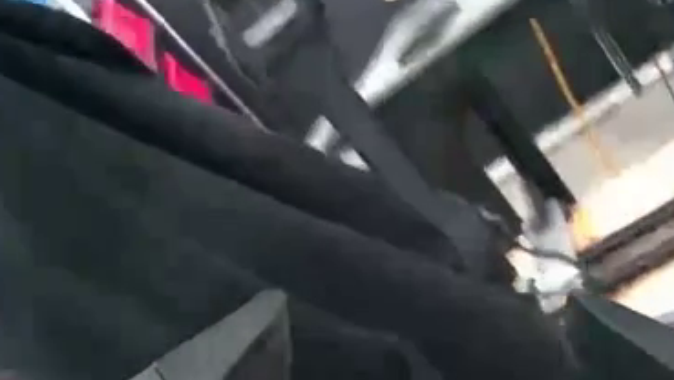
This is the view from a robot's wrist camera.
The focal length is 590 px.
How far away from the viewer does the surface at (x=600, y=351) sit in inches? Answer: I'd say 3.5 inches.
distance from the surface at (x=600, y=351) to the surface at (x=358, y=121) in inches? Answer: About 20.6 inches apart.
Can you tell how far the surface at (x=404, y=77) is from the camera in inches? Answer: Roughly 37.0 inches from the viewpoint.
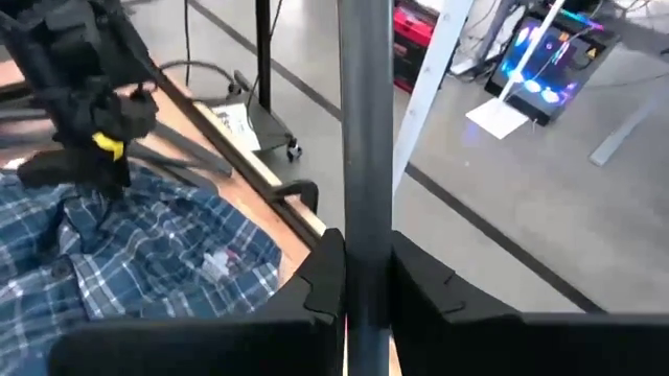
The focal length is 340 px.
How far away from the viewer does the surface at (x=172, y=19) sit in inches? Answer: I'd say 88.7 inches.
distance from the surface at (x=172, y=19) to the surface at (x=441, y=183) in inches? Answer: About 80.7 inches apart.
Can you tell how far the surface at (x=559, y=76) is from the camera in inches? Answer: Roughly 73.2 inches from the viewpoint.
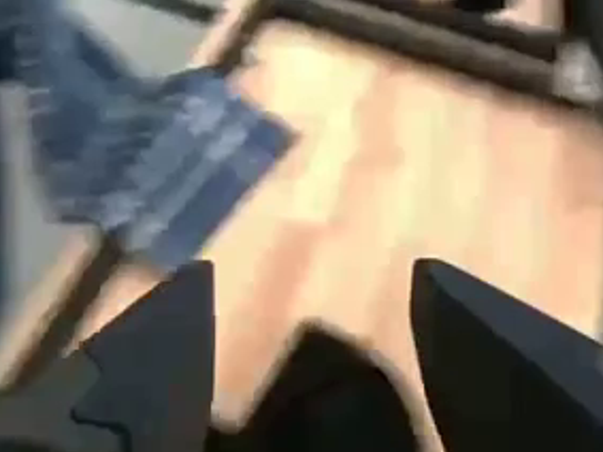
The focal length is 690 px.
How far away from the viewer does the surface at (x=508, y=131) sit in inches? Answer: I'd say 23.8 inches.
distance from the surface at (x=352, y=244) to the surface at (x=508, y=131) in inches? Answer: About 7.2 inches apart.
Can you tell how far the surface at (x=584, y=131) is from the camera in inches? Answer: Roughly 24.0 inches from the viewpoint.
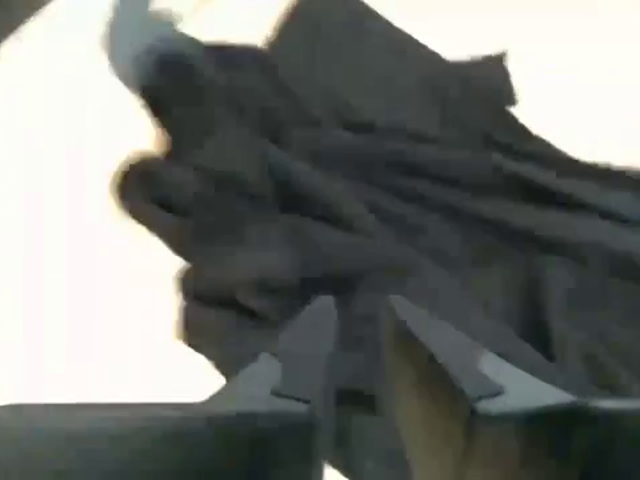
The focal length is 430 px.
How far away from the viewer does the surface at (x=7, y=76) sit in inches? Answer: I'd say 10.5 inches.
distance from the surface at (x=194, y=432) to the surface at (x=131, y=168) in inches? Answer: About 10.7 inches apart.
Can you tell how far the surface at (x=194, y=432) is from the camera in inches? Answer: Roughly 1.4 inches from the viewpoint.
